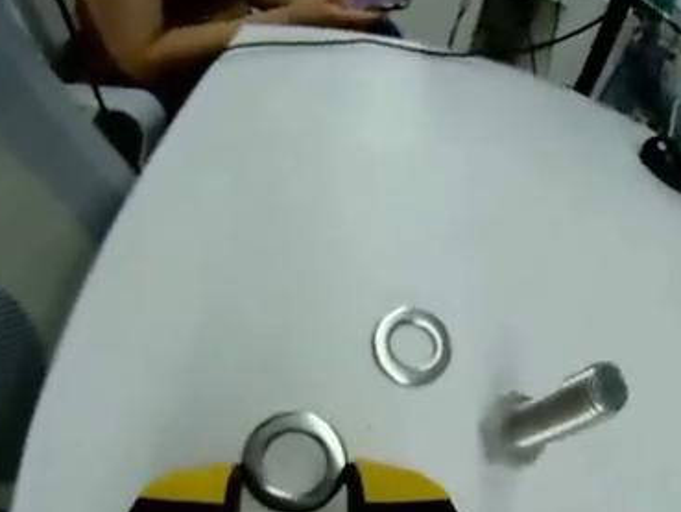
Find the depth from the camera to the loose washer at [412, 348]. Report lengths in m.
0.169
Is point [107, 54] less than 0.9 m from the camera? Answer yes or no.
yes
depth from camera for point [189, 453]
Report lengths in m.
0.131
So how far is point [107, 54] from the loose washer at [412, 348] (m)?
0.574
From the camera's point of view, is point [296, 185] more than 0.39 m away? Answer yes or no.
no
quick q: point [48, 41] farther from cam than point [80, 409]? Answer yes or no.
yes
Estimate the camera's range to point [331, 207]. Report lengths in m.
0.211
